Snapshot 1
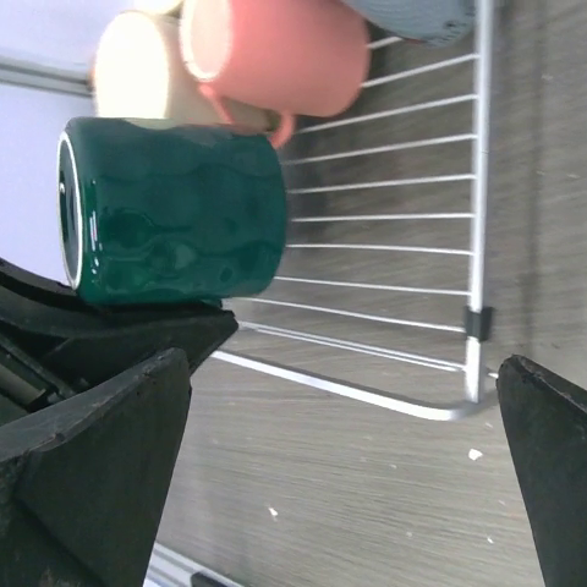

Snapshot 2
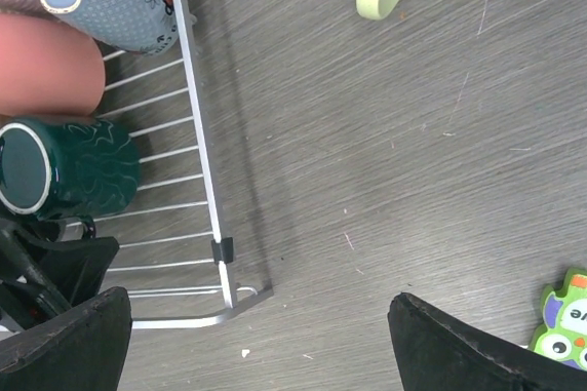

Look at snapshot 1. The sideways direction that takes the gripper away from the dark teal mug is right.
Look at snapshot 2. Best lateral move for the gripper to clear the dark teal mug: right.
